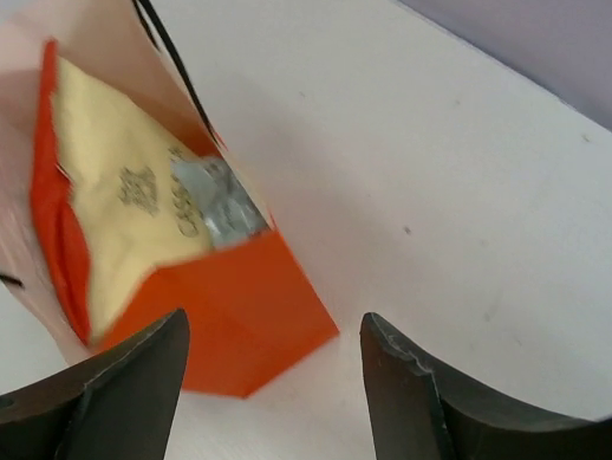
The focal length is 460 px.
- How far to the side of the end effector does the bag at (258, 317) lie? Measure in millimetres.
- 17 millimetres to the left.
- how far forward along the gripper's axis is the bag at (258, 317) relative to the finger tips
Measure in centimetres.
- 8.2 centimetres.
